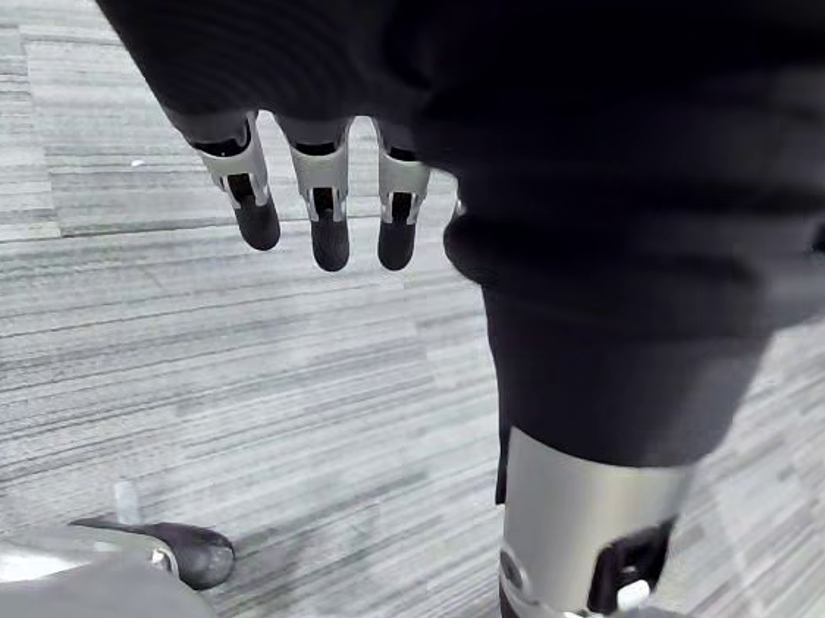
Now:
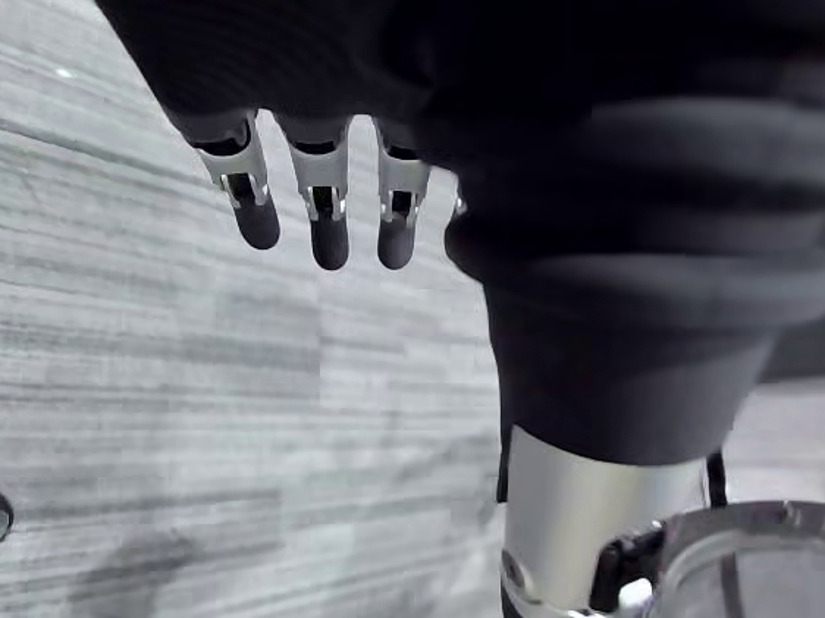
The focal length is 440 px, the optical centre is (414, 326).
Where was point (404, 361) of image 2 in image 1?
hidden
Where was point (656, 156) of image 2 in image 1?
on the gripper
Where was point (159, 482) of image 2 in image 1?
[330, 490]
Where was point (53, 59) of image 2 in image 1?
[122, 153]
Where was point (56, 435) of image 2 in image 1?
[243, 473]
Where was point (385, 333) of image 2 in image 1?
[473, 306]
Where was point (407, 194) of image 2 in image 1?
on the gripper
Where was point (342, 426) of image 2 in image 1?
[461, 402]
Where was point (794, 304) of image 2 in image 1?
on the gripper
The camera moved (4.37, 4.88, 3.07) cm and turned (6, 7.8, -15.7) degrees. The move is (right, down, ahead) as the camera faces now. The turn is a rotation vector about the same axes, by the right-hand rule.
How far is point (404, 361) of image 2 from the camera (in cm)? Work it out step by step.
Match in image 1: hidden, so can't triangulate
Depth by eye ≈ 77.7 cm
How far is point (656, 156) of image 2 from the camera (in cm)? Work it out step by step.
Match in image 1: it moves with the camera, so can't triangulate
Depth by eye ≈ 4.3 cm
